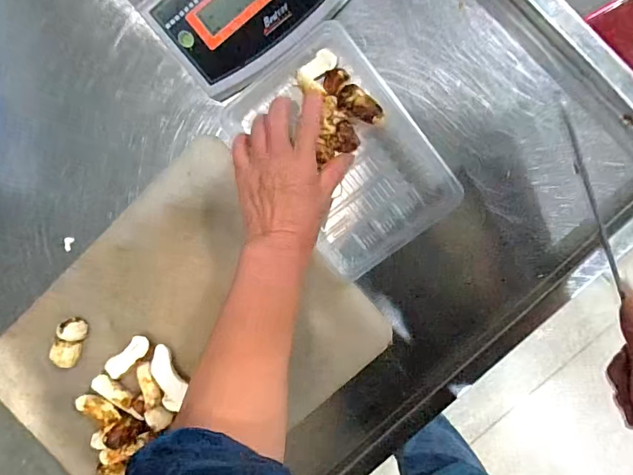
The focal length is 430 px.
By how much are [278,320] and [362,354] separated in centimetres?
14.9

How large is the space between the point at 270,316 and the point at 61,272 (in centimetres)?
28.9

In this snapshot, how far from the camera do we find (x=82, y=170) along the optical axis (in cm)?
46.7

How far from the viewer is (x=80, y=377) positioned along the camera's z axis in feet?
1.55

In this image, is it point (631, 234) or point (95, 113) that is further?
point (95, 113)

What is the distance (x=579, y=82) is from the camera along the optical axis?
1.282ft

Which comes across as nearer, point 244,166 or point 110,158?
point 244,166

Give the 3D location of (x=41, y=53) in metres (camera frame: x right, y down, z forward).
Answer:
(-0.297, -0.198, 0.459)

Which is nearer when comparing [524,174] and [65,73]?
[524,174]

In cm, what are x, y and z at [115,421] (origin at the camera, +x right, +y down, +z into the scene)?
(-21.1, 19.4, 44.8)

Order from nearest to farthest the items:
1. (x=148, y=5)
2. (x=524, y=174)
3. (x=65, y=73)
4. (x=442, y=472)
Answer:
(x=148, y=5)
(x=524, y=174)
(x=65, y=73)
(x=442, y=472)

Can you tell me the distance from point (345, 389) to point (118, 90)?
0.40m

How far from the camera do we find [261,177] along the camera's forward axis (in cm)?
35.9

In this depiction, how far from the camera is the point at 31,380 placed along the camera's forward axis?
1.573 feet

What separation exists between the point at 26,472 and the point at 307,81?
1.801ft

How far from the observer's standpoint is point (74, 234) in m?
0.47

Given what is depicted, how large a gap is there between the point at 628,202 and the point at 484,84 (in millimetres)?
179

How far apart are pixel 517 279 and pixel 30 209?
0.53 m

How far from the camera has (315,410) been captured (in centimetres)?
43.9

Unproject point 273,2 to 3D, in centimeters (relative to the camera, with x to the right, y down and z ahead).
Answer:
(-3.8, -20.5, 37.3)

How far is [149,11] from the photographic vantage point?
0.36 m

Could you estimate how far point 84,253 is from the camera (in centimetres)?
46.5

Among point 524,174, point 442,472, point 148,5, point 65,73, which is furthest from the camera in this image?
point 442,472
